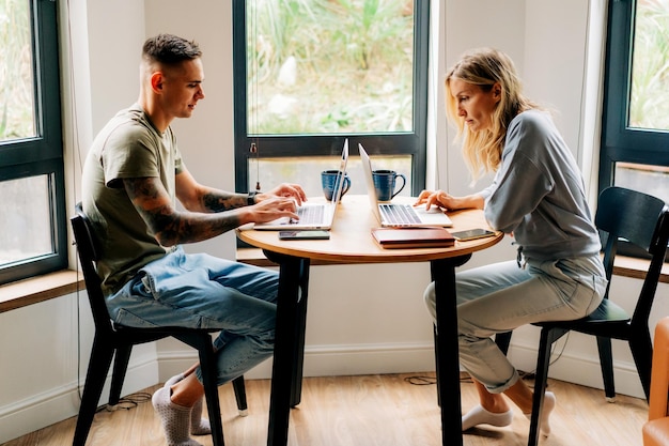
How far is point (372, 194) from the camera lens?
2656 millimetres

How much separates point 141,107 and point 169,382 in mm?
873

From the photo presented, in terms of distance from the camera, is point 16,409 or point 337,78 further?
point 337,78

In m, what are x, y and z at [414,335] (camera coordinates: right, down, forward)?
(0.32, 0.45, 3.43)

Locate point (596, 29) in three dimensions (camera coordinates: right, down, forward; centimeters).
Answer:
(97, -72, 321)

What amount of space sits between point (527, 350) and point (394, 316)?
541 mm

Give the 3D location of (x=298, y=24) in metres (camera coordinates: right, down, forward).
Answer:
(-0.14, -0.77, 3.33)

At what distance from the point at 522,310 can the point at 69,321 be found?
60.1 inches

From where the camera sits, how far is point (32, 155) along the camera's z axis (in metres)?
2.94

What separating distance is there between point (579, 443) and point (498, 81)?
3.95 feet

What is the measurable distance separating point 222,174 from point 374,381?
0.99 metres

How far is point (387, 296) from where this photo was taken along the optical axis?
340 centimetres

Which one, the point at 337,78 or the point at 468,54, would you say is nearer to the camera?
the point at 468,54

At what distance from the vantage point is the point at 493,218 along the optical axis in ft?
8.21

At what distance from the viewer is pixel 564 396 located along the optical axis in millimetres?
3203

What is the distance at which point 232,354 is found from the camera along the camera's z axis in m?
2.60

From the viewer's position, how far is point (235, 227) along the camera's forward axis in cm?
248

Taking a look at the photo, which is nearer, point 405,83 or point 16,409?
point 16,409

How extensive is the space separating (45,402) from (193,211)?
82cm

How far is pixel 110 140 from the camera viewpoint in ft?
7.95

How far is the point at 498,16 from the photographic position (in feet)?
10.6
